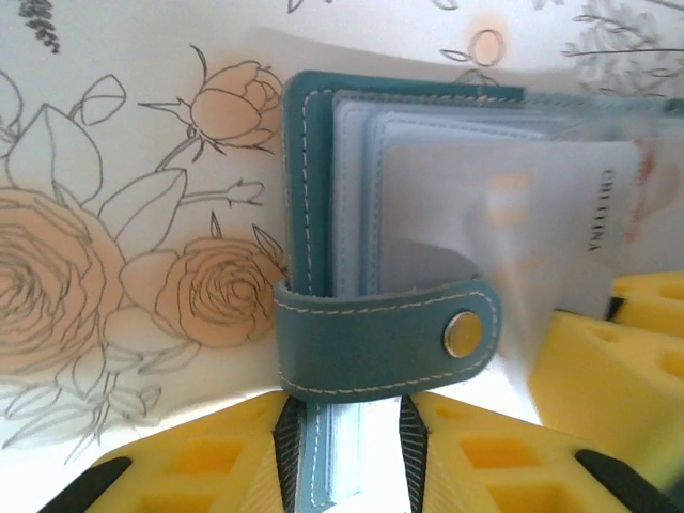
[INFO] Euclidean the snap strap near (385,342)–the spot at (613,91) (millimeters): 93
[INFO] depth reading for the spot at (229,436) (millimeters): 69
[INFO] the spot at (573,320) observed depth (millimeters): 90
